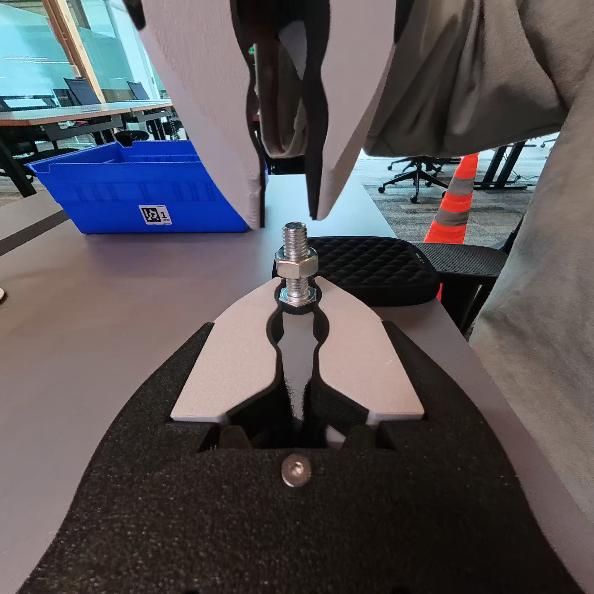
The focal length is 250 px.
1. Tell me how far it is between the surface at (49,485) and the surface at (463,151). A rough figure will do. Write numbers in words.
Seventeen inches
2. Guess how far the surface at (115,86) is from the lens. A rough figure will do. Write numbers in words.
One hundred eighty-five inches
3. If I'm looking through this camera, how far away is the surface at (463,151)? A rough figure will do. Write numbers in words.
Eleven inches
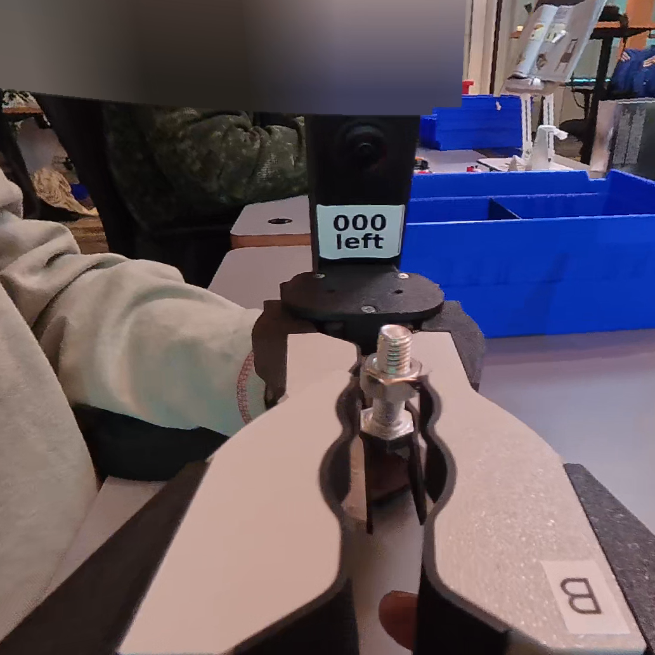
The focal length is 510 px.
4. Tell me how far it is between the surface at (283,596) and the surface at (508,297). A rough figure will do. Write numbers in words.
Fifteen inches
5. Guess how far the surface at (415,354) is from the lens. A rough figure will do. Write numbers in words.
Eight inches
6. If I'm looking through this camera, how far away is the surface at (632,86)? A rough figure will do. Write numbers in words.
One hundred sixty-seven inches
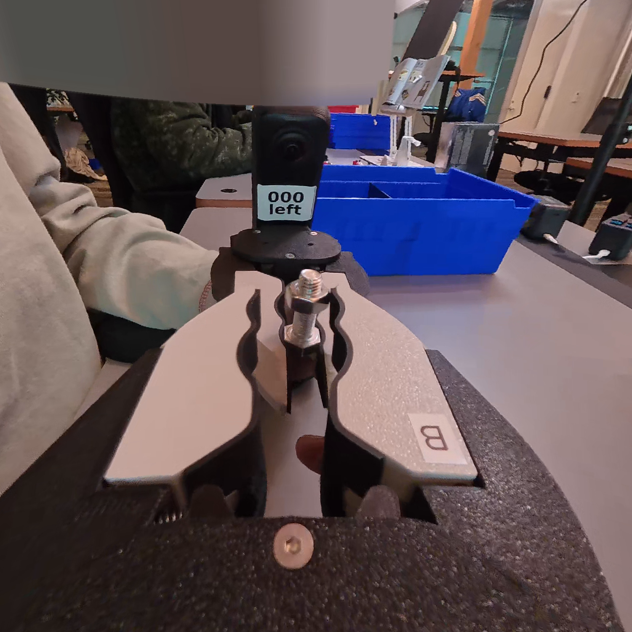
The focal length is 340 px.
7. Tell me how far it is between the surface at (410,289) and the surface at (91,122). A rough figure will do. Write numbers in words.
Thirty-four inches
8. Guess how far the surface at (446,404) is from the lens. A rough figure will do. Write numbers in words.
Three inches
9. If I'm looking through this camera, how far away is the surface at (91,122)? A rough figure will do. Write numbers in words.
Thirty inches
